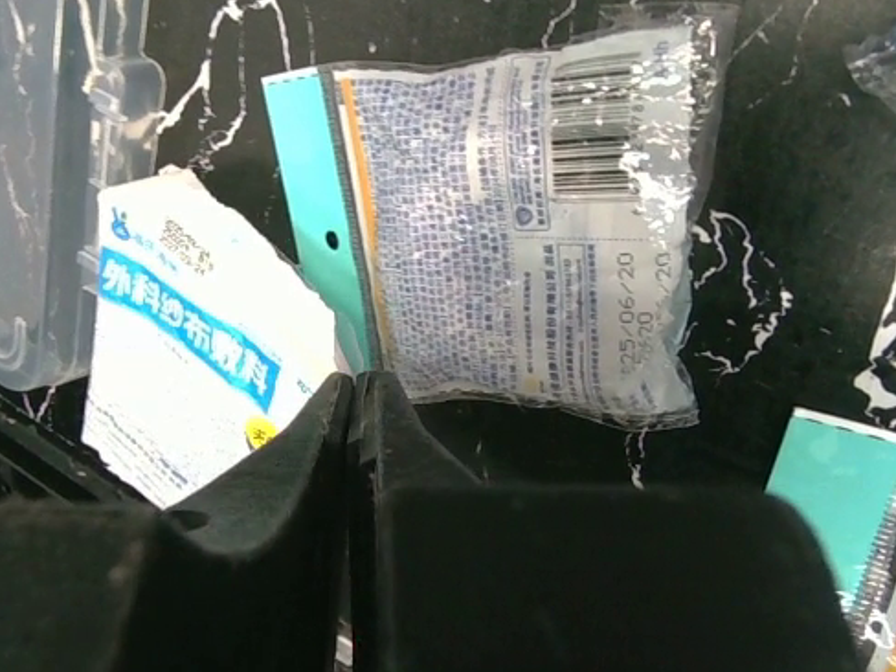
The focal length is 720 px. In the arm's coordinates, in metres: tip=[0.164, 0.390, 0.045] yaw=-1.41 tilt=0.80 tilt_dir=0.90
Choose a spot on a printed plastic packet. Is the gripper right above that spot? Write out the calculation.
Printed plastic packet: pixel (516, 191)
Going straight down, the gripper lands at: (407, 354)
Offset right in the picture ≈ 0.026 m
Offset up in the picture ≈ 0.040 m
Picture right, in the arm's axes = (cos(yaw), sin(yaw)) = (cos(-1.41), sin(-1.41)) = (0.160, -0.987)
Picture up, in the arm's axes = (-sin(yaw), cos(yaw)) = (0.987, 0.160)
Move = offset right × picture right + offset up × picture up = 0.026 × (0.160, -0.987) + 0.040 × (0.987, 0.160) = (0.044, -0.019) m
New position = tip + move = (0.164, 0.390) + (0.044, -0.019) = (0.208, 0.371) m
Distance to move = √(0.044² + (-0.019)²) = 0.048 m
Lined up (within 0.02 m)? 0.048 ≥ 0.02, so no
